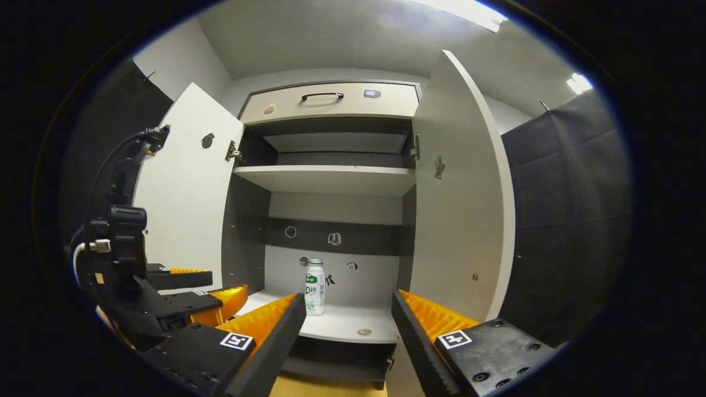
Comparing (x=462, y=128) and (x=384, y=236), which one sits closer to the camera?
(x=462, y=128)

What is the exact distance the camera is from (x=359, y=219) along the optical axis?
640 millimetres

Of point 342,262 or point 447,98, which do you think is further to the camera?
point 342,262

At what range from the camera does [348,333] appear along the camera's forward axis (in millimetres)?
360

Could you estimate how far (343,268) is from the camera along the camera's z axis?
60.7 cm

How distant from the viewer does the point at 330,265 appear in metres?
0.612

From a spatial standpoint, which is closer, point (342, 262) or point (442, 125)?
point (442, 125)

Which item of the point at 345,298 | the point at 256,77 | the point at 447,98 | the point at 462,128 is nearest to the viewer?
the point at 462,128

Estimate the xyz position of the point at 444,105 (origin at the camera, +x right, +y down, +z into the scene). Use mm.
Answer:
(134, -155, 226)

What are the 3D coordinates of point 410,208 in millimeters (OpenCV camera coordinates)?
(158, 31, 514)

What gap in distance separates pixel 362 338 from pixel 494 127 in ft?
1.667

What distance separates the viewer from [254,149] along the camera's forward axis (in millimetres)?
536

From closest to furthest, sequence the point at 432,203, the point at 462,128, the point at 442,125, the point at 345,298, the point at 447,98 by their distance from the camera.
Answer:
1. the point at 462,128
2. the point at 447,98
3. the point at 442,125
4. the point at 432,203
5. the point at 345,298

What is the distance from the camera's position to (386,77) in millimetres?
1449

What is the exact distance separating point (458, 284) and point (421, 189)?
220 mm

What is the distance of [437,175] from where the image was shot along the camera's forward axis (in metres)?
0.271

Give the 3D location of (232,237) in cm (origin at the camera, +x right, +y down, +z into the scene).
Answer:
(-33.6, 12.0, 44.8)

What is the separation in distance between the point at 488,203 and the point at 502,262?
2.39 inches

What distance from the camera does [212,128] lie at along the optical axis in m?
0.331

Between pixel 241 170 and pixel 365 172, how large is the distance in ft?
1.064

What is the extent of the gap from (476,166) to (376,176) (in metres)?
0.288

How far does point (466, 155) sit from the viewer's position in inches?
7.19

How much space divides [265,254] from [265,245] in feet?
0.128
